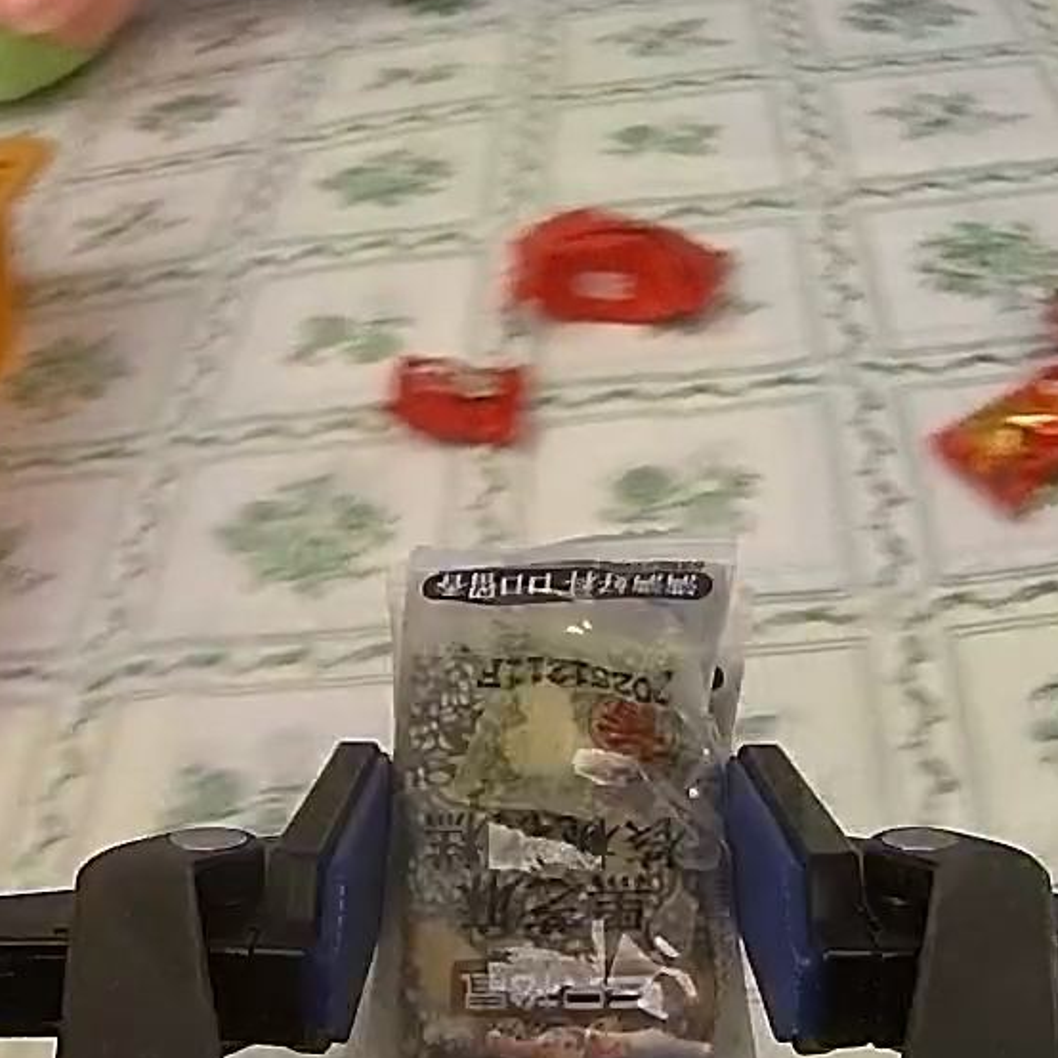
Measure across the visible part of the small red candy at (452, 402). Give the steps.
Actual size ≈ 3.6 cm
Endpoints: (390, 395), (523, 410)
Size in the image = sqrt((523 - 390)^2 + (410 - 395)^2) = 134 px
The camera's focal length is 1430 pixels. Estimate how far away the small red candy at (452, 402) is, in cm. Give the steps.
Depth = focal length * actual size / size in the image = 1430 * 3.6 / 134 = 38.4 cm
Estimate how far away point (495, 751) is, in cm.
14.0
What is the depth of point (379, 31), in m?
0.614
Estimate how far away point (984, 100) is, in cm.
48.0
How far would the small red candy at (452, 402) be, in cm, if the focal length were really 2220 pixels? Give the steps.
Depth = focal length * actual size / size in the image = 2220 * 3.6 / 134 = 59.6 cm
